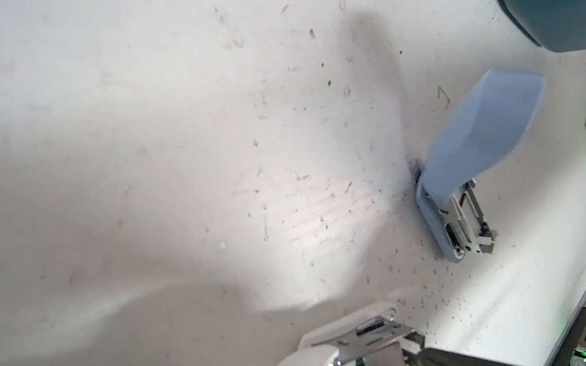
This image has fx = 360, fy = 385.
- Compared with pixel x=226, y=49, is pixel x=412, y=145 closer to the camera? (yes/no)
- no
- Under 0.14 meters from the camera, pixel x=69, y=9? (yes/no)
- yes
- I need to know: is pixel x=484, y=155 nearer the camera than pixel x=179, y=249 is? (yes/no)
- no
- How far are pixel x=227, y=322 and pixel x=226, y=49 from each other?
- about 0.073 meters
- Based on this photo, what's the distance between pixel x=412, y=145 and pixel x=179, y=249?
- about 0.117 meters
- Please determine how far apart pixel x=69, y=9 and pixel x=189, y=268 are.
- about 0.062 meters
